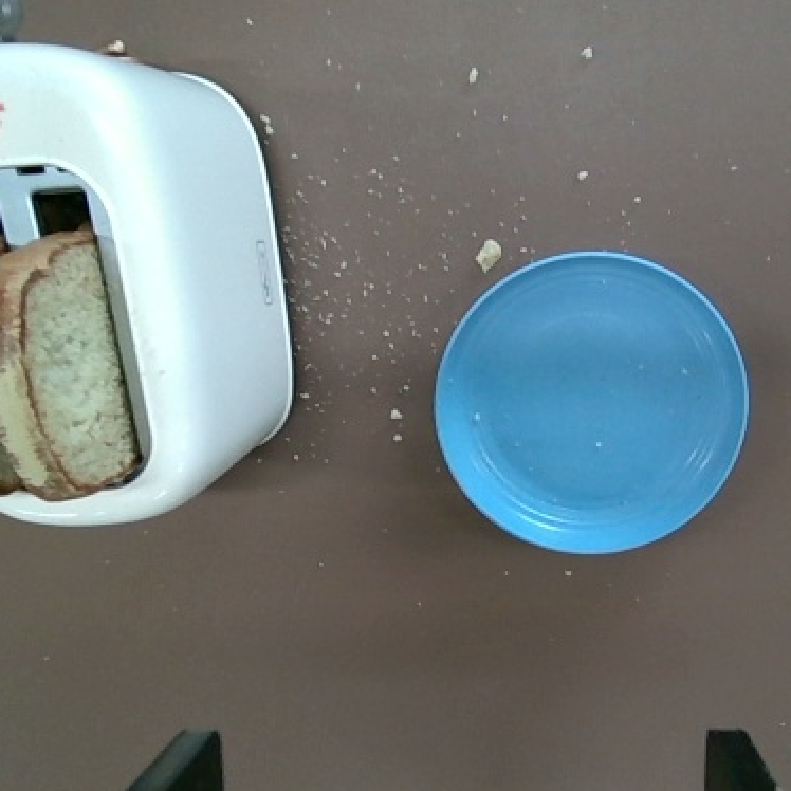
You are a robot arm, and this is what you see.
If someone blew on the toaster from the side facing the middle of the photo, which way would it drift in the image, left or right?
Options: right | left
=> left
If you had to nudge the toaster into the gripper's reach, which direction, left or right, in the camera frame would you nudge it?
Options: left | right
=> right
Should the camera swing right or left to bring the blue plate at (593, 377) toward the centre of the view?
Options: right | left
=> right
